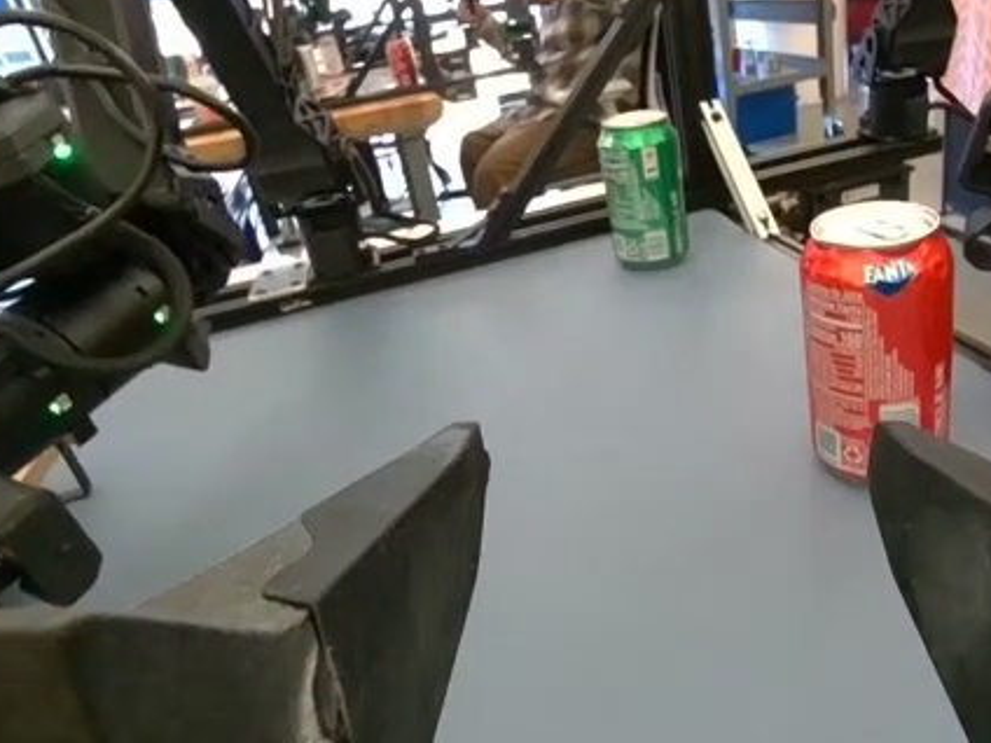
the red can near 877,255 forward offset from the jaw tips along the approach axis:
0.213 metres
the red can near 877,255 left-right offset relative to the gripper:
right by 0.102 metres
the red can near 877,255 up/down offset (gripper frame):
down by 0.023 metres
